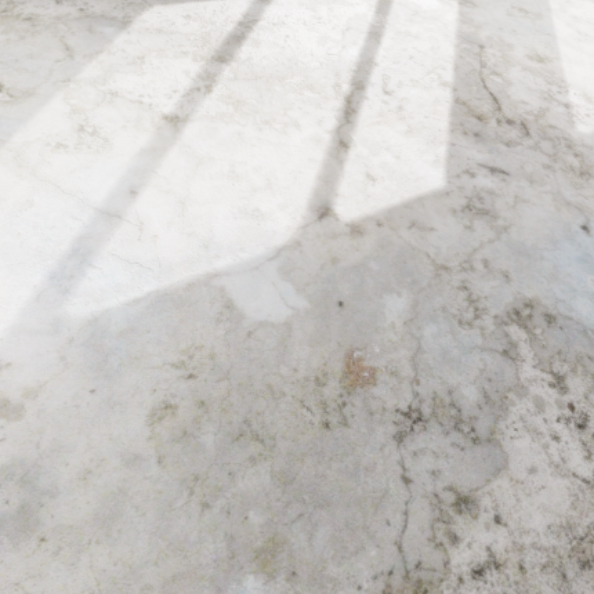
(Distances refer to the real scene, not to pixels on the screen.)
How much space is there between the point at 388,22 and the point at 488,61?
0.85 meters

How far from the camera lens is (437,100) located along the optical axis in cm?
303

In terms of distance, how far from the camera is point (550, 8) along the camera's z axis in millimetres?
4335

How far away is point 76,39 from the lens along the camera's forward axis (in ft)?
8.61

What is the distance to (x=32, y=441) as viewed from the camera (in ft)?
4.68

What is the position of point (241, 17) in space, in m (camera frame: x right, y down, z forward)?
(-0.41, -2.02, 3.14)

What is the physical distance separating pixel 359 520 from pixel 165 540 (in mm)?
630

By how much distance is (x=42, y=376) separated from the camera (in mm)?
1541

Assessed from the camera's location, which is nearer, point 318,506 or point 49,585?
point 49,585

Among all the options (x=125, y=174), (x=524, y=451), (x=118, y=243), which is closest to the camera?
(x=524, y=451)

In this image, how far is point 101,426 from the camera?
1494 mm

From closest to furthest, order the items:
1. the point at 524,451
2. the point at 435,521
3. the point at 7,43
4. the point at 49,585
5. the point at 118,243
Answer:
the point at 49,585, the point at 435,521, the point at 524,451, the point at 118,243, the point at 7,43

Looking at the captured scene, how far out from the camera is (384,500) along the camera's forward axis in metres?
1.55

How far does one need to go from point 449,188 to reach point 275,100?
3.84 feet

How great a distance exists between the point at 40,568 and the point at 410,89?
127 inches

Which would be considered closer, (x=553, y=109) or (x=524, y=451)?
(x=524, y=451)

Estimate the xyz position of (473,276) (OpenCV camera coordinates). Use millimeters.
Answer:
(866, -101, 2203)

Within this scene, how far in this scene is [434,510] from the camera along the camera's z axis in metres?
1.57

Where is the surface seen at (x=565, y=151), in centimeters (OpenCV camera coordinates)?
(180, -98, 299)

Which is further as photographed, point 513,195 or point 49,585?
point 513,195

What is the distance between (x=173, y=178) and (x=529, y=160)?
2.22 meters

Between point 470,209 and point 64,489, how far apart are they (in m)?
2.29

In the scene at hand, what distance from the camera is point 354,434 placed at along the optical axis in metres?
1.66
